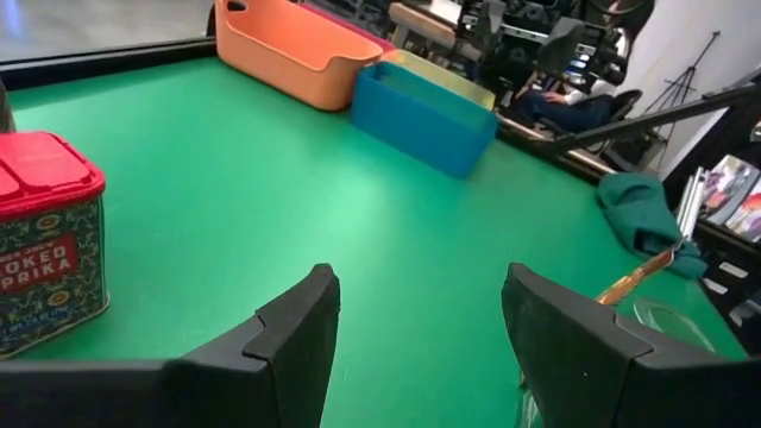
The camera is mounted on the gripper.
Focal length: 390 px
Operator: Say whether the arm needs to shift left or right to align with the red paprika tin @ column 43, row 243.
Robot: left
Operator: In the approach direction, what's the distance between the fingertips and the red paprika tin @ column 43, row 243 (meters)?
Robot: 0.043 meters
